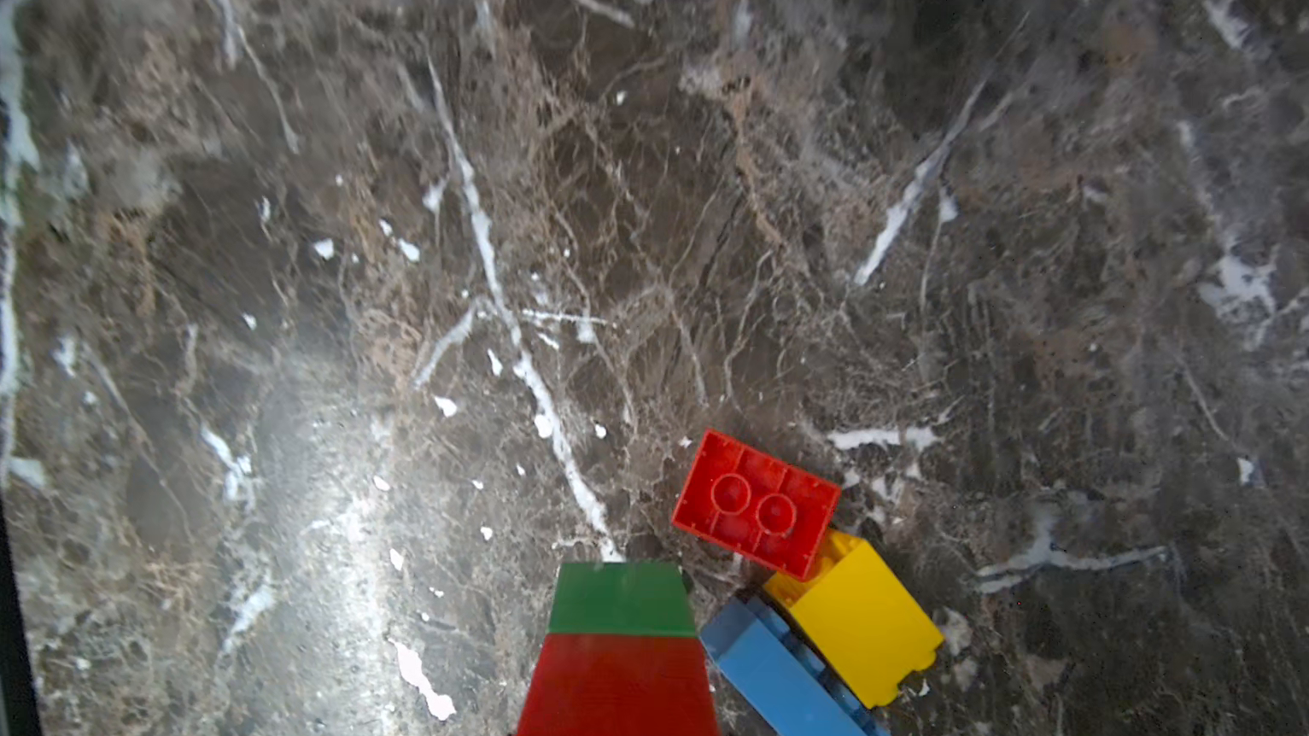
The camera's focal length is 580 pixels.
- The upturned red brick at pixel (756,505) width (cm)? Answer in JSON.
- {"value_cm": 3.2}
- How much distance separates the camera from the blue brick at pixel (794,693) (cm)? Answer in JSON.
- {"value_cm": 17.8}
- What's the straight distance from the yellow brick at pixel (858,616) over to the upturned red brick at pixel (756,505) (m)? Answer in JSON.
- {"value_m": 0.044}
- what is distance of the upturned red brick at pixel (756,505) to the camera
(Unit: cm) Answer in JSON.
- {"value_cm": 19.0}
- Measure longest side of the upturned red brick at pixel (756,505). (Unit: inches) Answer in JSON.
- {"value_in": 1.9}
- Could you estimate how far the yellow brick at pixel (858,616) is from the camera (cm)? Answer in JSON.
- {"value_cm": 17.8}
